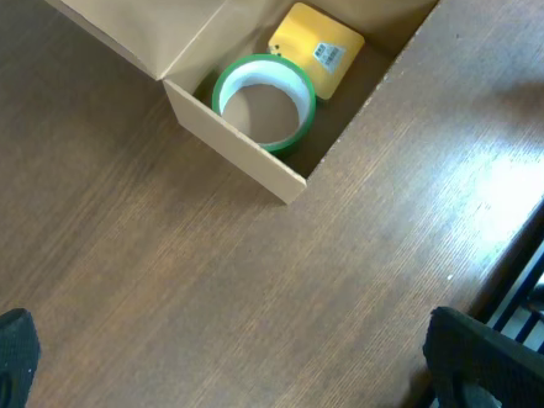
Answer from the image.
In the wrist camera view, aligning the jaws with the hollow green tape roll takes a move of 2.3 cm to the right and 1.0 cm up.
